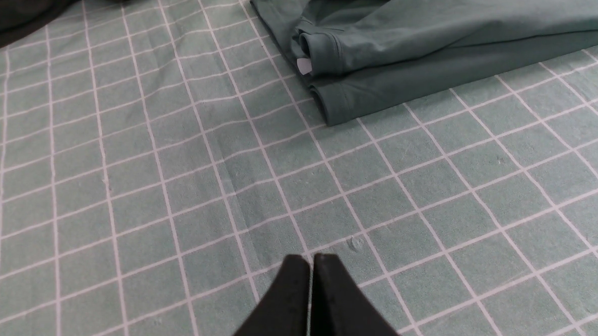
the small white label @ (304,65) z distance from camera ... 17in.
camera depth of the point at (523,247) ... 13in.
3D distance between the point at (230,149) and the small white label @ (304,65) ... 4in.
